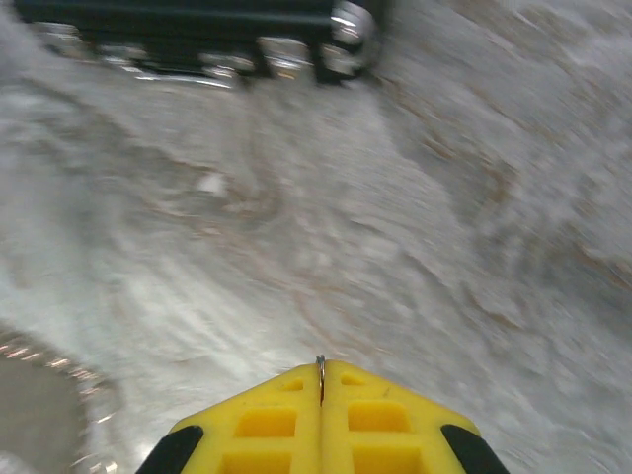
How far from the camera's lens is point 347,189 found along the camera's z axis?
26.6cm

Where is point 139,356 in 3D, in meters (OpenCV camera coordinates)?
(-0.119, 0.080, 0.257)

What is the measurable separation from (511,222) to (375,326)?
10.5 cm

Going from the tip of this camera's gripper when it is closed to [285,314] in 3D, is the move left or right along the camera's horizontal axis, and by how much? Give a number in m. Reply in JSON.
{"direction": "left", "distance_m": 0.021}

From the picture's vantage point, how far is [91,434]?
247 millimetres

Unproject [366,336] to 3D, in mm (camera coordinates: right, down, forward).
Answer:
(30, 60, 233)

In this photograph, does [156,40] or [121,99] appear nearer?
[156,40]

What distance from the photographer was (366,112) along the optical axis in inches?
11.06

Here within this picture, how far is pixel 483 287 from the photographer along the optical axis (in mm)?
229

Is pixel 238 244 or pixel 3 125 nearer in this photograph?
pixel 238 244

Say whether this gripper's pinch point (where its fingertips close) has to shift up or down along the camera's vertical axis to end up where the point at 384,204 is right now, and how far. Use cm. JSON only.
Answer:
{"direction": "up", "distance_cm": 5.7}

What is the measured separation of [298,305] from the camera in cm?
24.7

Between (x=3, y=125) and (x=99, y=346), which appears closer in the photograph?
(x=99, y=346)

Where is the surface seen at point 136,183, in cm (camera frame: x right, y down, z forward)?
(-14.2, -4.3, 30.2)

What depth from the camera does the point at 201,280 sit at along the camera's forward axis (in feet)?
0.870

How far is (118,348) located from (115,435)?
0.180 ft

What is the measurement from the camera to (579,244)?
22.6 centimetres

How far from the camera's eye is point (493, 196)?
244 mm

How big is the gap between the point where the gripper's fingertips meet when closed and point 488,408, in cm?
15.9

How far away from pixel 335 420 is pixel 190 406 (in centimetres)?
20.7

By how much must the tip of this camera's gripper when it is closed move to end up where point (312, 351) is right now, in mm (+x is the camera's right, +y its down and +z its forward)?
(-4, 34, 143)

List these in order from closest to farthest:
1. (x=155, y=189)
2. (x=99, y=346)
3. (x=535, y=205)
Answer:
(x=535, y=205)
(x=99, y=346)
(x=155, y=189)

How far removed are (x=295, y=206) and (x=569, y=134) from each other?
0.185 meters

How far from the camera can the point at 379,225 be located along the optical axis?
0.830 ft

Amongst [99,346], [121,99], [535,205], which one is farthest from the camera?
[121,99]

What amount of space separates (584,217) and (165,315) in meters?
0.274

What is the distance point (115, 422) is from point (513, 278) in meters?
0.265
